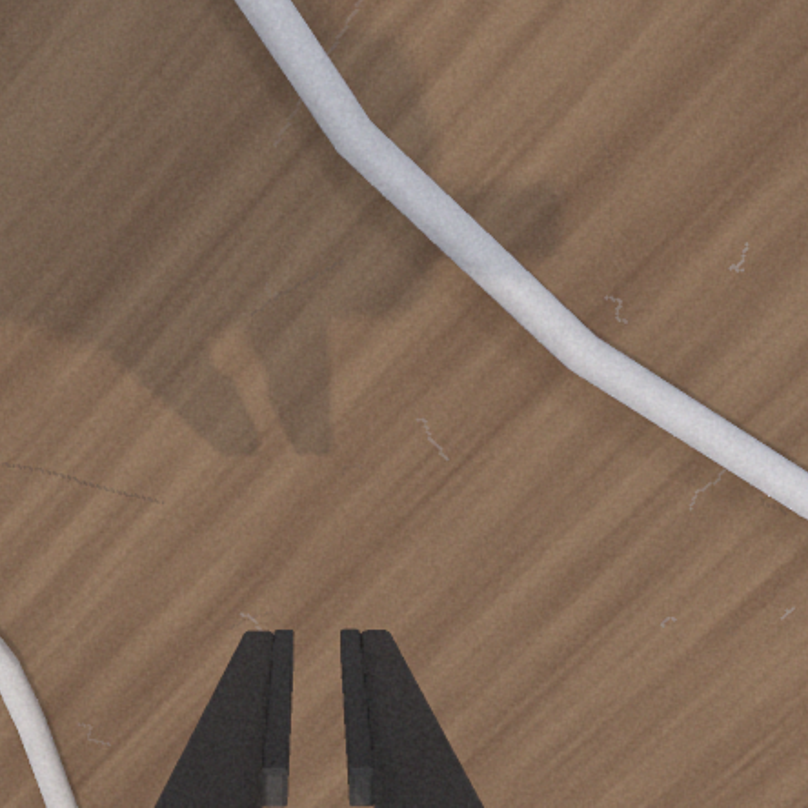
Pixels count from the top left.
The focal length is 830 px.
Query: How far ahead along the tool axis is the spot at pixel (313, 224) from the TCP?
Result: around 1.5 in
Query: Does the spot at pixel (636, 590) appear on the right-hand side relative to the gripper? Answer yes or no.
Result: yes
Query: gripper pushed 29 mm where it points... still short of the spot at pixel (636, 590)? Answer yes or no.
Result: yes
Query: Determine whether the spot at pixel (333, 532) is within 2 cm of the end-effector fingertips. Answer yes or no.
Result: no
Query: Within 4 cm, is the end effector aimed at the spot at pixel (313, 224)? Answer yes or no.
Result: no
